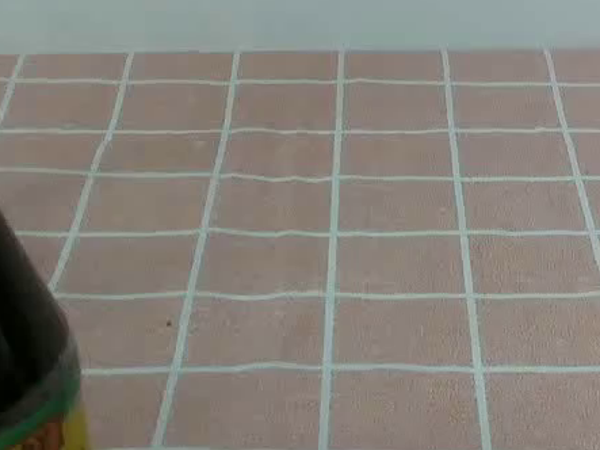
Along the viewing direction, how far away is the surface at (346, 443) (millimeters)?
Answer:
Roughly 359 mm.
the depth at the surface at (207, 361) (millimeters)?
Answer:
Close to 394 mm.
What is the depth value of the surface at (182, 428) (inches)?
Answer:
That's 14.5 in.
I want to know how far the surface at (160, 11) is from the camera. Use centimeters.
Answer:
Somewhere near 56.9 cm.
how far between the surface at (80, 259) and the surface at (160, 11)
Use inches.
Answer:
It's about 6.5 in.
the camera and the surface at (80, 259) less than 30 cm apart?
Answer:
No.
